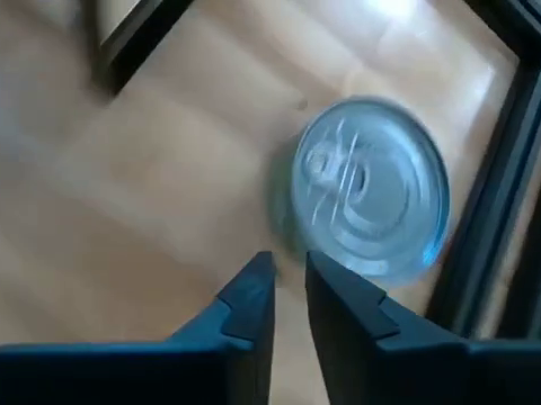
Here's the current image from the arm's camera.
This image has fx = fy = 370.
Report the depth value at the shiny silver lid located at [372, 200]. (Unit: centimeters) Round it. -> 16
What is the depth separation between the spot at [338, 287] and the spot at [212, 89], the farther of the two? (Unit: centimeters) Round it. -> 10
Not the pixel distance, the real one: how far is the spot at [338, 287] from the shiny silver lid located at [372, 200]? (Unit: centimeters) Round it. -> 9
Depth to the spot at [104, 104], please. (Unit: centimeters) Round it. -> 16
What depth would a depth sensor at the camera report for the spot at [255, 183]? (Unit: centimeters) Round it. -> 18
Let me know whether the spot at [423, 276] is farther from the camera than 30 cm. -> Nope.
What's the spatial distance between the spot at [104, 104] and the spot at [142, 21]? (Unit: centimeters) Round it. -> 4
